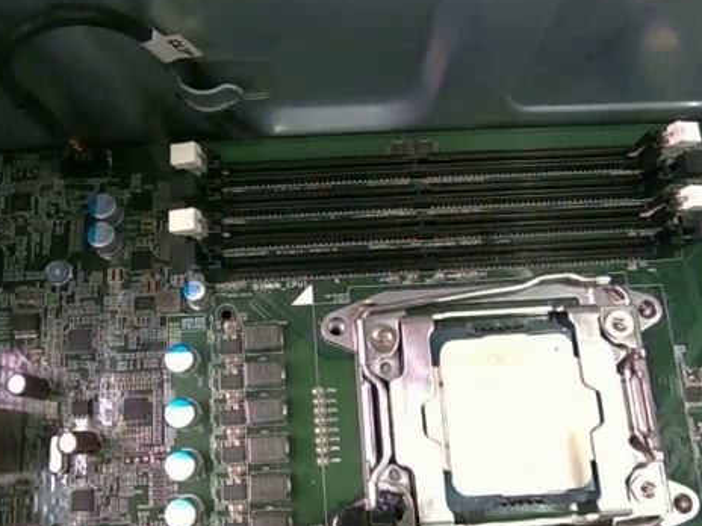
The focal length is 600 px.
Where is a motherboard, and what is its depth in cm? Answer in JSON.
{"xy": [197, 327], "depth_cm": 17.7}
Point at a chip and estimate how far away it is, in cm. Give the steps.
Pixel: (264, 337)
Opposite edges: (244, 337), (282, 337)
Size in pixels = 282 - 244 = 38 px
Physical size ~ 1.1 cm
Distance = focal length * physical size / size in pixels = 600 * 1.1 / 38 = 17.4 cm
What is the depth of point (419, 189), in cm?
18.7
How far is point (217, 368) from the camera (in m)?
0.174
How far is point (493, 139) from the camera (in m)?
0.192
